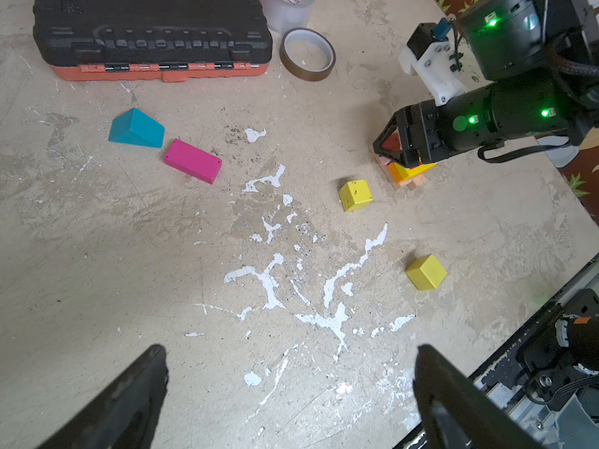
[request] Would it be wrong to say the pink block located at (186,158) is in the left half of the picture?
[reply] no
[request] If this photo were rotated 90 degrees clockwise, would the pink block located at (186,158) end up below or above the cube located at (426,272)?
[reply] above
[request] Sweeping right in the camera image, does the gripper travel away from or toward the cube located at (426,272)?
[reply] toward
